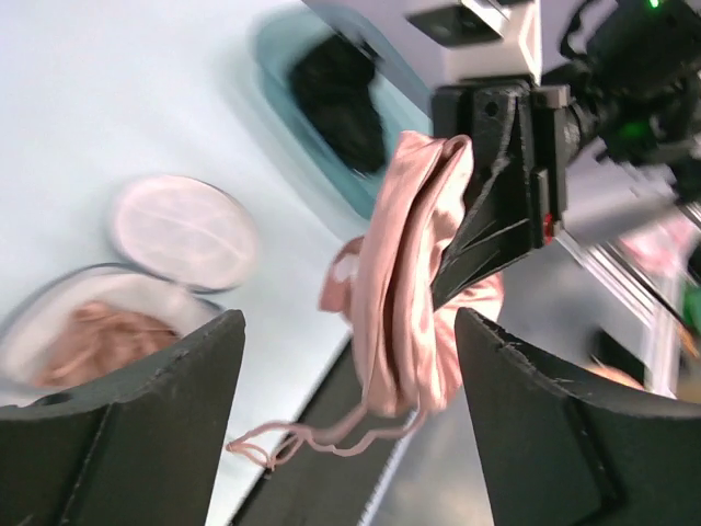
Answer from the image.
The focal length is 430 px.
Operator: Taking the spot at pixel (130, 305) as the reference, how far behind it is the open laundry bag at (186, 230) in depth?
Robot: 8.0 centimetres.
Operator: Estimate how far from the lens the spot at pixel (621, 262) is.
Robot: 90.8 centimetres.
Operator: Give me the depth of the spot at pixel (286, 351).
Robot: 51.1 centimetres.
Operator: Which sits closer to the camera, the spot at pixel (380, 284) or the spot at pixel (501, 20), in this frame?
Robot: The spot at pixel (380, 284).
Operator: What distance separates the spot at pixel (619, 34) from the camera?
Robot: 23.5 centimetres.
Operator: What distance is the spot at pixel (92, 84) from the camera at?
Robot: 52.2 centimetres.
